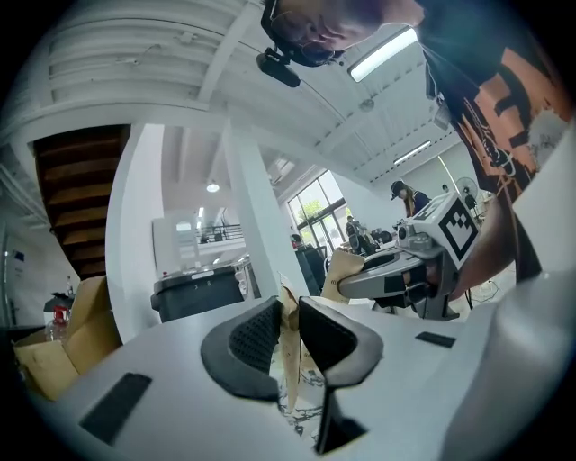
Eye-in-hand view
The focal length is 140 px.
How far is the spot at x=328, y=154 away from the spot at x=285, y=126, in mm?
1080 mm
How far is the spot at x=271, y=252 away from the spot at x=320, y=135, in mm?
2133 mm
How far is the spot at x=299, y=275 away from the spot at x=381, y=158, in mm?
3912 mm
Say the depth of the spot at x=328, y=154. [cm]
232.7 cm
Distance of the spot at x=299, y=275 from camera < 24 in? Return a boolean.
False
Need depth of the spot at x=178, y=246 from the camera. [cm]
138.5 cm
